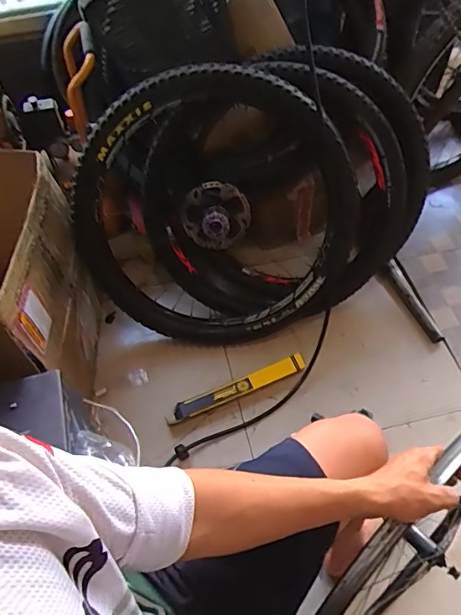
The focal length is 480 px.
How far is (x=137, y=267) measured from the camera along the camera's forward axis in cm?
145.6

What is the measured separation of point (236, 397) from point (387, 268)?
2.001 feet

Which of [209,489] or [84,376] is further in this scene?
[84,376]

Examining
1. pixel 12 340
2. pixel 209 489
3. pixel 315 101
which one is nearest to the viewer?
pixel 209 489

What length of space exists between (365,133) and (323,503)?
883 millimetres

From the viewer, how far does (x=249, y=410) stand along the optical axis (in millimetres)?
1233

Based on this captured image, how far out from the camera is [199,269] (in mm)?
1394

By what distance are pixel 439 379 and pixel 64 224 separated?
1027 mm

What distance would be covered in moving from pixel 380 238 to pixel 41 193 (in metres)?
0.830

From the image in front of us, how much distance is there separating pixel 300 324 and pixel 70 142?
773mm

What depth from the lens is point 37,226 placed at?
968mm

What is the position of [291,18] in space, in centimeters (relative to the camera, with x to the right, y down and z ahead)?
(13.9, -65.9, 110.0)

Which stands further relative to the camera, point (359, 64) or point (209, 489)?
point (359, 64)

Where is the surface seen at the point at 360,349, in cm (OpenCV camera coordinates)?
(35.6, 11.6, 131.6)

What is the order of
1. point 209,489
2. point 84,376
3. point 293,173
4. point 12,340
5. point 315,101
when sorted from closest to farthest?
point 209,489 < point 12,340 < point 315,101 < point 84,376 < point 293,173

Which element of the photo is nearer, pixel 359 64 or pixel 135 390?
pixel 359 64

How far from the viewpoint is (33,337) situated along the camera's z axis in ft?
2.992

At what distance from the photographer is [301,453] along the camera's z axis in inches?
24.42

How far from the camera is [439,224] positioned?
1.584 metres

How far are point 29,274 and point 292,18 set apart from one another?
81.5cm

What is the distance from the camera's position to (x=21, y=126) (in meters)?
1.212

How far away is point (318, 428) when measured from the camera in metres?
0.657

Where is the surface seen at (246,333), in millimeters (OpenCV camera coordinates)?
(42, 72, 1315)
